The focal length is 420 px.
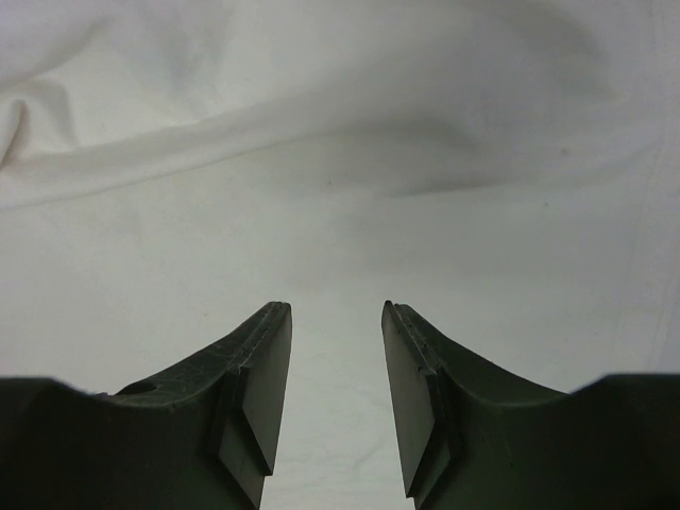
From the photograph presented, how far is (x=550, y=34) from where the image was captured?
157mm

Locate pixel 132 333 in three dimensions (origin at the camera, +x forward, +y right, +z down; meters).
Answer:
(0.243, -0.120, 0.047)

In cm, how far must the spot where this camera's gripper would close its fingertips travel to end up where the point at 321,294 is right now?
7.6

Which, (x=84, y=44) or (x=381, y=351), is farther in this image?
(x=381, y=351)

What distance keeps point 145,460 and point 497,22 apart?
0.17 m

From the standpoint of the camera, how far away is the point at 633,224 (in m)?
0.20

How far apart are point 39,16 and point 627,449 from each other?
0.21m

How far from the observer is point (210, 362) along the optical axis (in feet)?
0.29

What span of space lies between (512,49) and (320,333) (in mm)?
167

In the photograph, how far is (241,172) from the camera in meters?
0.19

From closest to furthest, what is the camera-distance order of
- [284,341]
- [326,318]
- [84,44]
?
1. [284,341]
2. [84,44]
3. [326,318]

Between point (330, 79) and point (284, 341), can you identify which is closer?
point (284, 341)

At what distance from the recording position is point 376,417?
276mm

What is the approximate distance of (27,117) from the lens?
180 millimetres

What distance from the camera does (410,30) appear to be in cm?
15.8

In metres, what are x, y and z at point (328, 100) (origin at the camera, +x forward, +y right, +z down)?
(0.173, -0.004, -0.063)

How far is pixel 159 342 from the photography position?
9.72 inches

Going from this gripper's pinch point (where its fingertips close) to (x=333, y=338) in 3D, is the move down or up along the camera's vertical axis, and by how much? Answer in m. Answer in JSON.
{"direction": "down", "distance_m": 0.030}

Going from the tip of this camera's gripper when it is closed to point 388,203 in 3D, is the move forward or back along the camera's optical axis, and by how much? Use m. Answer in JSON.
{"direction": "forward", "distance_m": 0.047}

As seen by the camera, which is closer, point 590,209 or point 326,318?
point 590,209

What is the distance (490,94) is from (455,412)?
0.14 m

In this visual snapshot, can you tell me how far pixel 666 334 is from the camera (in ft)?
0.76

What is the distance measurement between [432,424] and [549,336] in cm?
19.0

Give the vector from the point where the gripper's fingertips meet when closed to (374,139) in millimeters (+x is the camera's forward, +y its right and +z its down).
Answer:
(31, 19, -68)

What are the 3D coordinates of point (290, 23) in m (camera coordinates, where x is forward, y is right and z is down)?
(0.158, -0.018, -0.088)

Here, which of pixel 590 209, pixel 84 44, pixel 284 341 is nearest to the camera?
pixel 284 341

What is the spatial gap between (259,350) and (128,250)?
0.15 meters
